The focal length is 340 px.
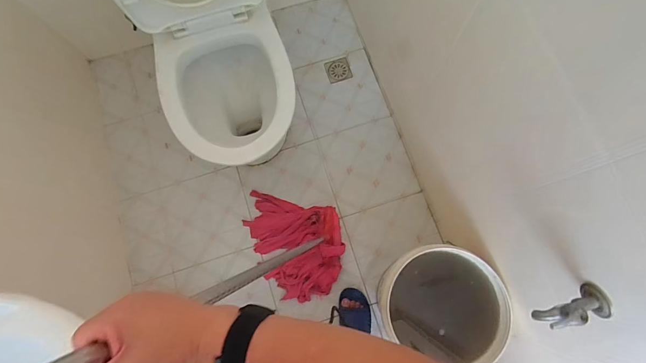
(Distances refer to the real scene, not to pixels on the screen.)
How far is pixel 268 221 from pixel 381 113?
569 millimetres

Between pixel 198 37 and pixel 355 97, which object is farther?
pixel 355 97

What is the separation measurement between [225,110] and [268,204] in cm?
34.8

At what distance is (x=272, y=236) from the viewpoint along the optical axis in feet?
3.790

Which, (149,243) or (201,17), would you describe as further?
(149,243)

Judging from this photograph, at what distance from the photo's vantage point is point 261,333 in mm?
281

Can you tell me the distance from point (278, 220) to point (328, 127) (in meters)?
0.389

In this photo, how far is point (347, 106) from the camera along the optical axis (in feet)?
4.248

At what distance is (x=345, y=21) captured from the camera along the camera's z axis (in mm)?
1391

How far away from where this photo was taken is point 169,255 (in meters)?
1.188

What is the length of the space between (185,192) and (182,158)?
12.9 cm

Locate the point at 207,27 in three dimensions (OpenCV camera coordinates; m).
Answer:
(-0.307, -0.409, 0.914)

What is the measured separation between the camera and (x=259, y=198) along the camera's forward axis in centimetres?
121.1

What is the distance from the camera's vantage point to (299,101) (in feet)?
4.268

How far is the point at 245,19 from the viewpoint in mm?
930

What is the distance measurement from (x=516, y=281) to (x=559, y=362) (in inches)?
6.99

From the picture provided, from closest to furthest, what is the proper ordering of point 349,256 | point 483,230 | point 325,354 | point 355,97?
point 325,354 < point 483,230 < point 349,256 < point 355,97

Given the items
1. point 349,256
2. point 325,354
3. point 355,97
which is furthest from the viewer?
point 355,97

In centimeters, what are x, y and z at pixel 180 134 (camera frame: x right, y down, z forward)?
(-35.8, -11.8, 86.5)

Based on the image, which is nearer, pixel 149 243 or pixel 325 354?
pixel 325 354

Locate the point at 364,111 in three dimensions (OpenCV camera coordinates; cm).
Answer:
(15.6, -25.9, 128.4)

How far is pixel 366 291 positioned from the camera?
1.139 m

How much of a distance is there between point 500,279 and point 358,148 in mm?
630
